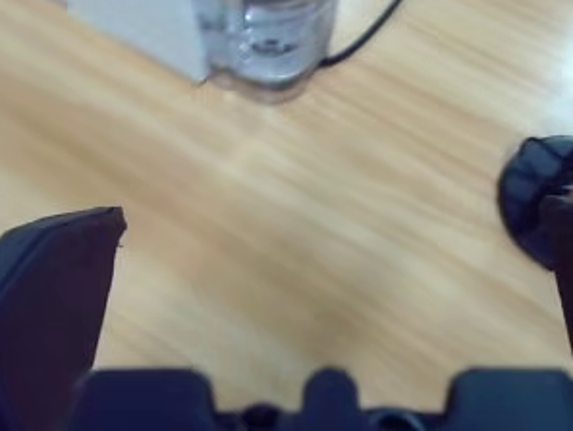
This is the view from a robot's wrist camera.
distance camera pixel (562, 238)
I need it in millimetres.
~108 mm
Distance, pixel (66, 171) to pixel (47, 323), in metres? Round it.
~0.34 m
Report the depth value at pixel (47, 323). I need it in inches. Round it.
~4 in
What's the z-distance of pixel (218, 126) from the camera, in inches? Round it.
~17 in
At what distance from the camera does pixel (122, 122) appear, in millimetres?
~428 mm
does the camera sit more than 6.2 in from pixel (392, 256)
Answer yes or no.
yes
